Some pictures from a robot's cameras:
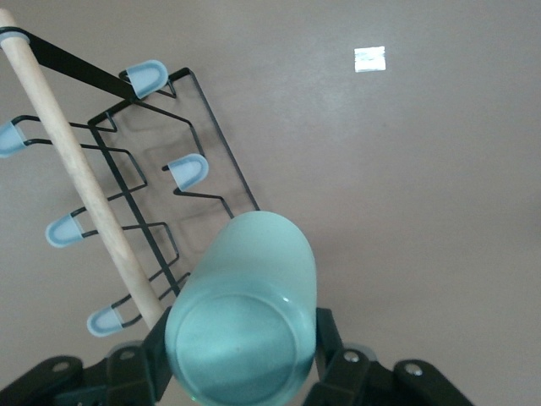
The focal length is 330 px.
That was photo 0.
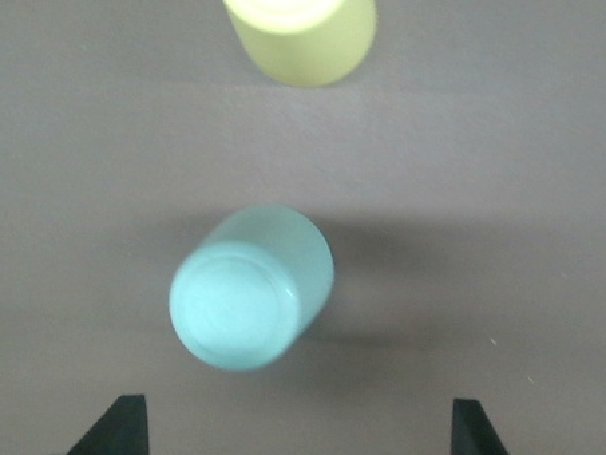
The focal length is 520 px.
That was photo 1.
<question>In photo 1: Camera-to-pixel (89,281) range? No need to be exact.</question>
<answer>315 mm or so.</answer>
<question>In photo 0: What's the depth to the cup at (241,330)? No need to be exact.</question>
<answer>It's 116 mm away.</answer>
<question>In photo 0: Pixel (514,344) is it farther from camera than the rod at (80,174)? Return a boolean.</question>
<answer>true</answer>
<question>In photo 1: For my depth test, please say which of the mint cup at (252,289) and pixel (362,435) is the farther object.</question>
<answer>Pixel (362,435).</answer>
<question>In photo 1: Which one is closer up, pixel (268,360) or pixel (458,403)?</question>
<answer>Closer: pixel (458,403)</answer>
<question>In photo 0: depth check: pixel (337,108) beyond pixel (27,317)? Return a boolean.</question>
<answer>false</answer>
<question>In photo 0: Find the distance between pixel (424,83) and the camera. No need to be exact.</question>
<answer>Its depth is about 342 mm.</answer>
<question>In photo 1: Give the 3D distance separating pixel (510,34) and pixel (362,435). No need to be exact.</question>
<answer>Estimated: 244 mm.</answer>
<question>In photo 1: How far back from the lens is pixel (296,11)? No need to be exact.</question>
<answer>Close to 203 mm.</answer>
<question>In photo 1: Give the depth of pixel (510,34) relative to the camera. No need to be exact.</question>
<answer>Close to 271 mm.</answer>
